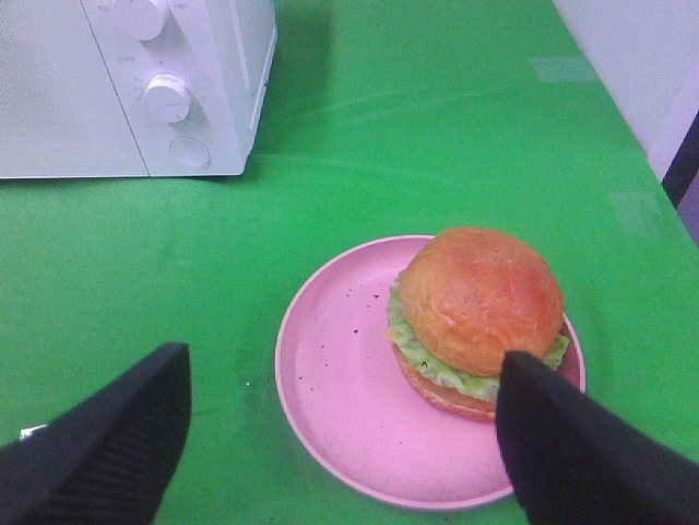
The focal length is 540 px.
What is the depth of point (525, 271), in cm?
33.1
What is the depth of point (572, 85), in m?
0.64
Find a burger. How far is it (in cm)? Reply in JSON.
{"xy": [476, 295], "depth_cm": 32.2}
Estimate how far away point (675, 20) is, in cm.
51.2
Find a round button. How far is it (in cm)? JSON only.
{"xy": [188, 152], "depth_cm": 50.5}
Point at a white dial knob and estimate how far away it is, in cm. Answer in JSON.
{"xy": [168, 98], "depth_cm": 44.5}
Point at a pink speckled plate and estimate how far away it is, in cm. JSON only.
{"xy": [411, 454], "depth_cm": 35.7}
